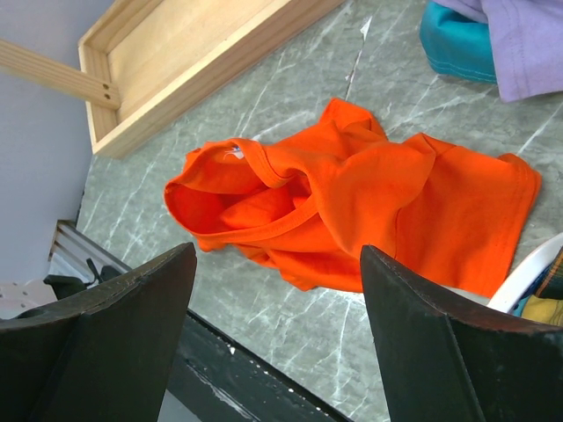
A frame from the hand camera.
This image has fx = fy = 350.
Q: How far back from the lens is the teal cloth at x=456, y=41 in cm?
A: 28cm
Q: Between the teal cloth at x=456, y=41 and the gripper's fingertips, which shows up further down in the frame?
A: The gripper's fingertips
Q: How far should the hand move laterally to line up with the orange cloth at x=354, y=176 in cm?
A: 5cm right
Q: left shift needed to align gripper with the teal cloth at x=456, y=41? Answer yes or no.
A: No
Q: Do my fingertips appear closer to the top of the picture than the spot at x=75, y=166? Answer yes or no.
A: No
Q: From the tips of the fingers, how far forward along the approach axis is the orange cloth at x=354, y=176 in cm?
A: 8cm
